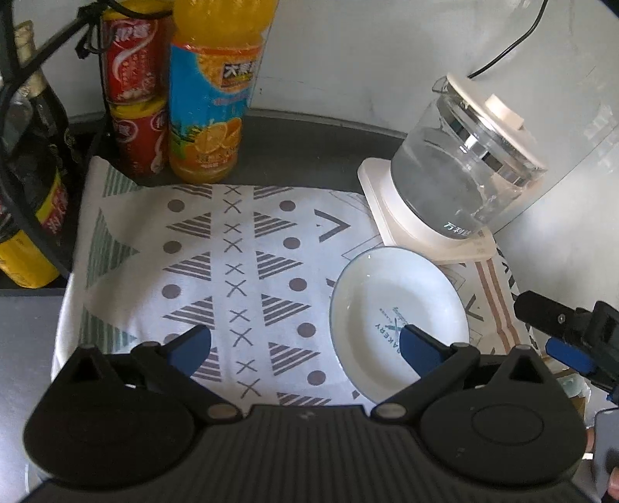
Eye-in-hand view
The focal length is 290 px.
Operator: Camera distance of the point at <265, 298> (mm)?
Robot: about 267 mm
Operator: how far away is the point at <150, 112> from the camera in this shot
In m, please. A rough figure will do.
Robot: about 0.22 m
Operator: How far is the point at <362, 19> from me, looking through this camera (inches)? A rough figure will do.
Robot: about 9 in
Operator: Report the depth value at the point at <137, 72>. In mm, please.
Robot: about 182 mm
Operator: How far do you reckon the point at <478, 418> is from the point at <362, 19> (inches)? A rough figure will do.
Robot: about 14 in
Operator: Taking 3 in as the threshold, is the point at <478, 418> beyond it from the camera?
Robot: no
